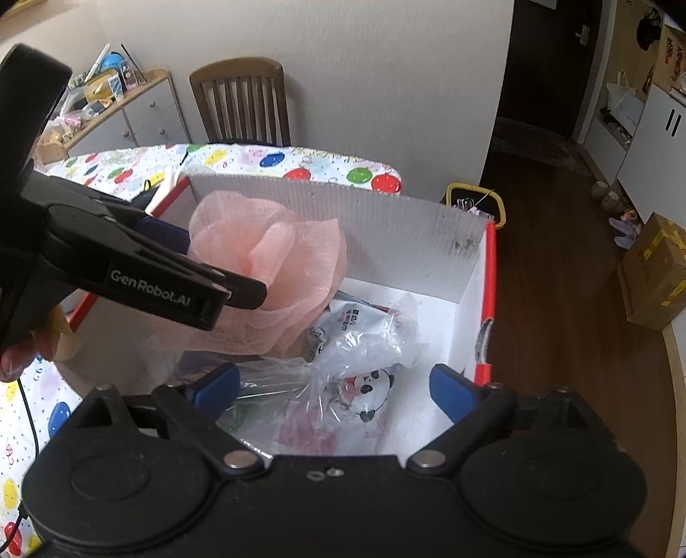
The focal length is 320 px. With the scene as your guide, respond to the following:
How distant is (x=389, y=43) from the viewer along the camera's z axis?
79.0 cm

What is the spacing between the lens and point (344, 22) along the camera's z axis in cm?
75.6

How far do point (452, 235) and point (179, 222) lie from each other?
0.248 metres

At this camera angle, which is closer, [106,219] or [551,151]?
[106,219]

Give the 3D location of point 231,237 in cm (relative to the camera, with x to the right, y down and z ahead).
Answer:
(-6.7, -3.6, 19.3)

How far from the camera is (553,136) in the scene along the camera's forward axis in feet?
6.608

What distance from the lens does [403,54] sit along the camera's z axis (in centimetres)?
81.2

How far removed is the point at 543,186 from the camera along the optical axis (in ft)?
5.329

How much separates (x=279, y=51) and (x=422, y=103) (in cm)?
53.9

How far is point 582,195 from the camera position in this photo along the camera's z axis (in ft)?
5.206

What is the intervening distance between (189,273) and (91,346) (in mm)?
155

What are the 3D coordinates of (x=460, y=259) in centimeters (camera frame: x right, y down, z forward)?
(10.2, -2.8, 25.1)

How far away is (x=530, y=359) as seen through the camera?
3.316 feet

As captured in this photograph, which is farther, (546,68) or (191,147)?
(546,68)

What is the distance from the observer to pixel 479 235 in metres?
0.225

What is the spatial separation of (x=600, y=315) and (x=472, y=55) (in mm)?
1199

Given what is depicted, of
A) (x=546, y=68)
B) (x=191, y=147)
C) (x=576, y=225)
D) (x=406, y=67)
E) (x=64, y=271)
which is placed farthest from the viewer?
(x=546, y=68)
